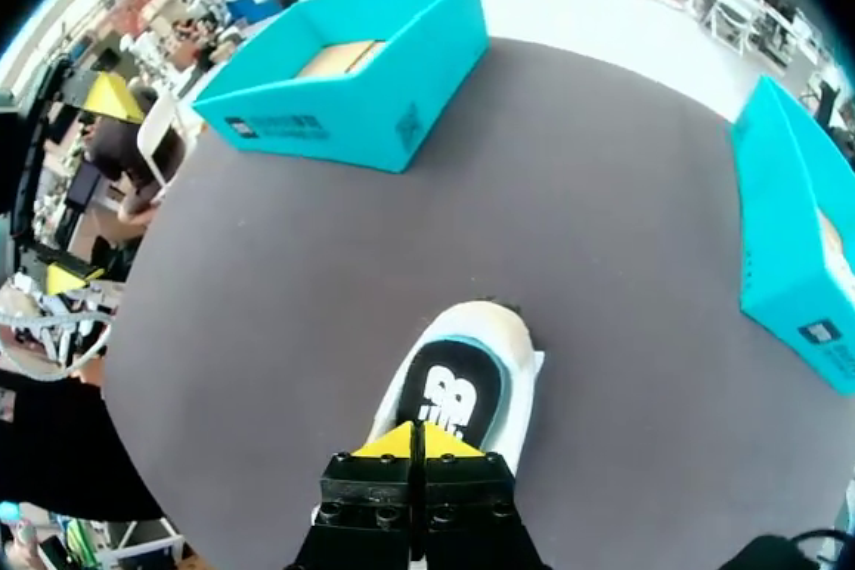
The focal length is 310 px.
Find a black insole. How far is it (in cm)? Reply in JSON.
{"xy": [451, 390], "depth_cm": 17.2}
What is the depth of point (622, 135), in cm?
26.7
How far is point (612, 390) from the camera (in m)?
0.224
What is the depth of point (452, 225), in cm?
29.4
